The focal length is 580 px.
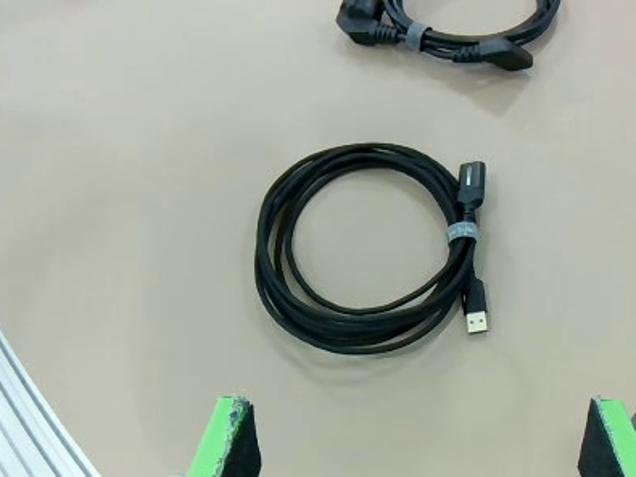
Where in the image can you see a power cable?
[451,8]

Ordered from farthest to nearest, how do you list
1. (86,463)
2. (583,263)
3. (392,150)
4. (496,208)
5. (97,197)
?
(86,463) → (97,197) → (392,150) → (496,208) → (583,263)

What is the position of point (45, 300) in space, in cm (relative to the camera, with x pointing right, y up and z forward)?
(-22.6, -4.5, 44.4)

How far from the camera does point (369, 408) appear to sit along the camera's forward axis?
1.122ft

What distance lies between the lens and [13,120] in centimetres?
56.2

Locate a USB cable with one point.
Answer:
[363,245]

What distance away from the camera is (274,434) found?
1.148ft

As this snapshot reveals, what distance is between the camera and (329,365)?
14.20 inches

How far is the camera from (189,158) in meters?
0.464

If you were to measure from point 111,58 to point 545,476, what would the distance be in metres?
0.536

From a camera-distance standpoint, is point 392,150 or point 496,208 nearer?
point 496,208

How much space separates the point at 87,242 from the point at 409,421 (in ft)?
0.966

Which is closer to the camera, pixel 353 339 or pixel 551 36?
pixel 353 339

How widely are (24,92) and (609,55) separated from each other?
0.578 m

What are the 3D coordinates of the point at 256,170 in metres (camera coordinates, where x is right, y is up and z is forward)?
(-0.047, 0.052, 0.441)

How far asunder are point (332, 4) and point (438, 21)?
4.00 inches

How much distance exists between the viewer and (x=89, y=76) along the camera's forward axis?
0.552 meters

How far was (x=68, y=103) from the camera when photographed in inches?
21.34

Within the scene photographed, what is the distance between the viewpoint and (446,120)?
1.378 feet
